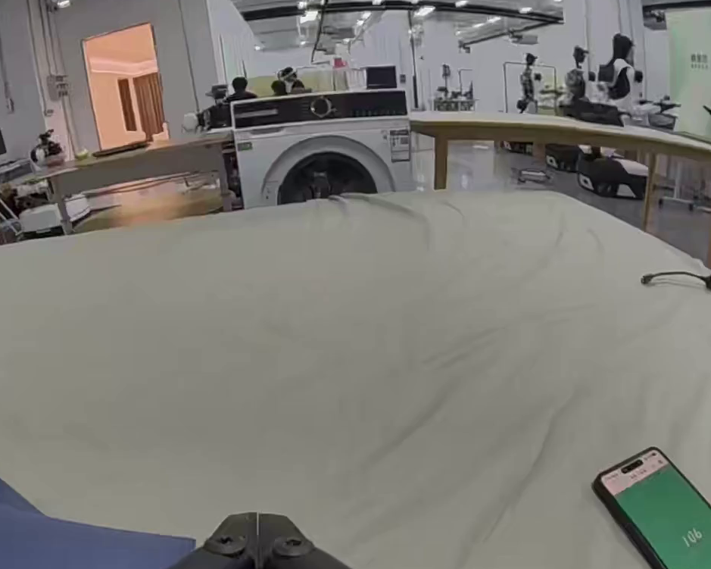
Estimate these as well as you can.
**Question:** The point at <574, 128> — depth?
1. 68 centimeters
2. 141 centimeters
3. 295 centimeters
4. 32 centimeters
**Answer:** 2

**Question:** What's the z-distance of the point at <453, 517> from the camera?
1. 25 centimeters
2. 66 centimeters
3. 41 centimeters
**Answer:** 1

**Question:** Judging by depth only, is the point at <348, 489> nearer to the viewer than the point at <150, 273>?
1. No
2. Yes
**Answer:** 2

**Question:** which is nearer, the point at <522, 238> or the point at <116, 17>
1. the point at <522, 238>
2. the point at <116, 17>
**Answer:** 1

